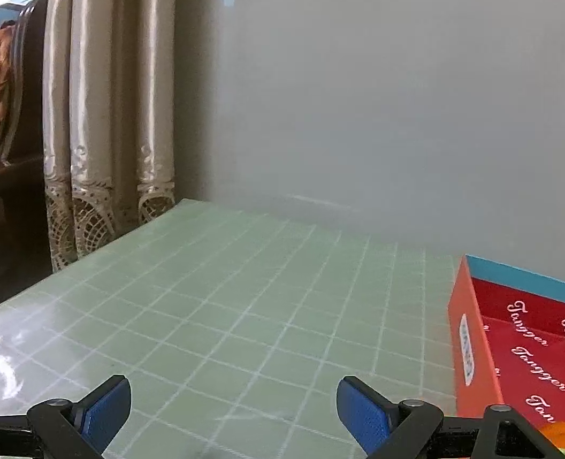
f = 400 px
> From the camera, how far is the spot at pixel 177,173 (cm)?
67 cm
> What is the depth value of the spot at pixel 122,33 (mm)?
533 mm
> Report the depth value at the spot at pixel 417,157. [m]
0.54 m
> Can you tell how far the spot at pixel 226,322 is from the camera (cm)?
30 cm
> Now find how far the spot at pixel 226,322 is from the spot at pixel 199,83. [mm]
451 mm
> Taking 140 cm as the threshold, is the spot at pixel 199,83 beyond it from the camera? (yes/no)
no
